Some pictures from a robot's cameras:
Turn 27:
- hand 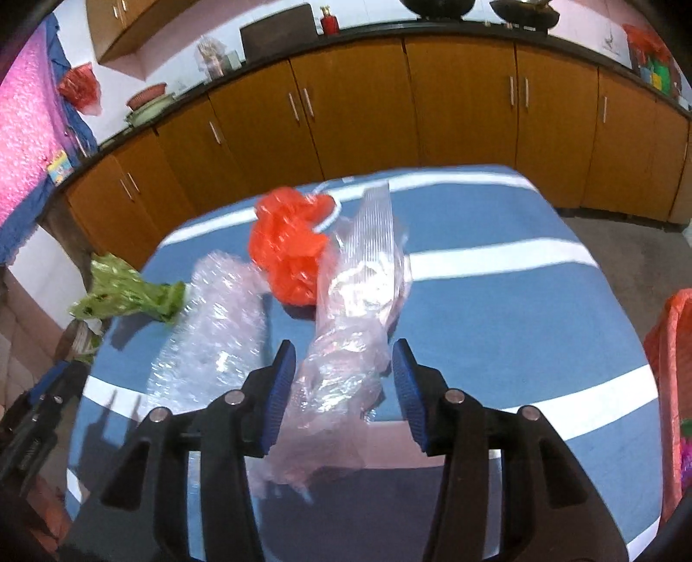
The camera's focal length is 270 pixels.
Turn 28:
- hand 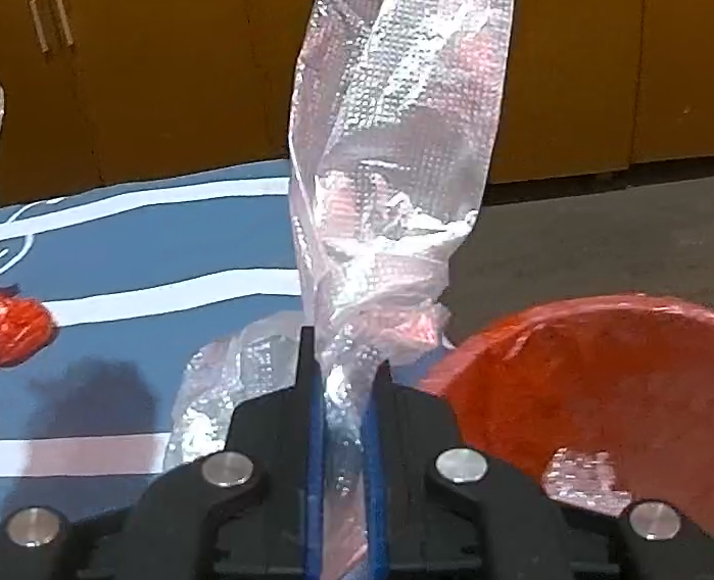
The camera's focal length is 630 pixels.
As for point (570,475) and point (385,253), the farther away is point (570,475).
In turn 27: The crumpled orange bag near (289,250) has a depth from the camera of 0.169 meters.
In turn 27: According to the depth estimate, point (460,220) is 0.226 meters from the camera.
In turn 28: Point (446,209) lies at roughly 0.128 meters from the camera.
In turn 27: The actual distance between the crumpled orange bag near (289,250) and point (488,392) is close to 0.149 meters.
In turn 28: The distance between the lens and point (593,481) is 0.415 meters.
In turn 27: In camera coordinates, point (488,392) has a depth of 0.125 meters.
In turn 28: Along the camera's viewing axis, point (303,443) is 0.088 meters out.
